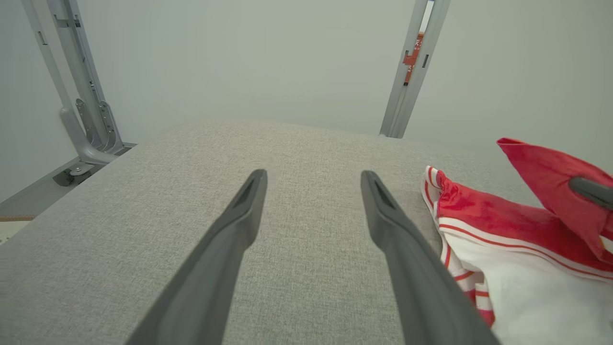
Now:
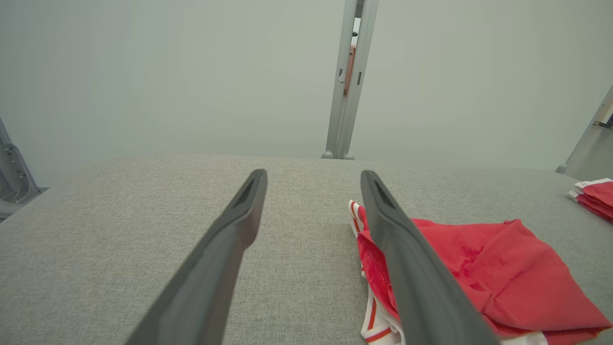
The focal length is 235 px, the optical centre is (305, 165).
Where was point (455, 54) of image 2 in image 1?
[534, 41]
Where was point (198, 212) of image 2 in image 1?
[280, 166]
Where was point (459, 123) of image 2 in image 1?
[528, 116]
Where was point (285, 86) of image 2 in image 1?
[348, 66]
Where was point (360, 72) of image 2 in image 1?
[427, 54]
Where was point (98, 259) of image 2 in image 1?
[207, 191]
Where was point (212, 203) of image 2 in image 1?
[292, 161]
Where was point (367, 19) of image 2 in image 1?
[441, 0]
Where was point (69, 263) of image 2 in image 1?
[184, 192]
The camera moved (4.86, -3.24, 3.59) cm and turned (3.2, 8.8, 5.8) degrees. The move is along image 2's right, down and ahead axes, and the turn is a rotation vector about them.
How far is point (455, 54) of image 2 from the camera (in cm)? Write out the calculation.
In image 1: (534, 41)
Lens distortion: too large to triangulate
Depth ≈ 67.0 cm
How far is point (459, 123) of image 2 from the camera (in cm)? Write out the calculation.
In image 1: (528, 116)
Lens distortion: too large to triangulate
Depth ≈ 77.5 cm
